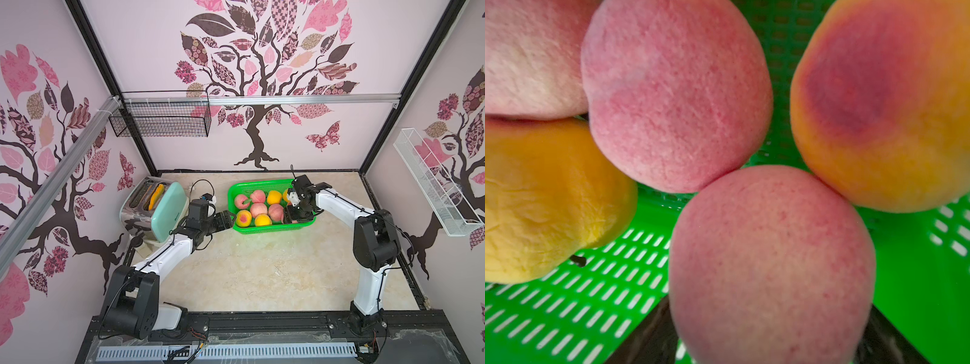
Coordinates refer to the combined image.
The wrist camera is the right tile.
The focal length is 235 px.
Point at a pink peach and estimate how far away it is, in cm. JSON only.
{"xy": [770, 278], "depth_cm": 6.8}
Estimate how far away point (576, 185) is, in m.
0.10
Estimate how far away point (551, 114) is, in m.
0.10
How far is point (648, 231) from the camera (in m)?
0.16
